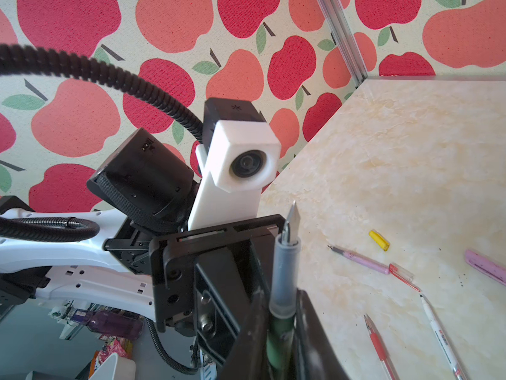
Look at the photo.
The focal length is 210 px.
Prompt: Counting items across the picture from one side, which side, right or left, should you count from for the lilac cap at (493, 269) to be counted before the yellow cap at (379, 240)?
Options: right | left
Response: right

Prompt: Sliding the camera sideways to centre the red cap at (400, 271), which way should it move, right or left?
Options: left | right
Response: right

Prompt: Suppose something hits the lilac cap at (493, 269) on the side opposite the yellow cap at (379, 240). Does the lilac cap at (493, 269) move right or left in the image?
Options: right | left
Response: left

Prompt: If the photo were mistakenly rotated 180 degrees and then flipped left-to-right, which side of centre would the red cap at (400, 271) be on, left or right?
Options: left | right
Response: right

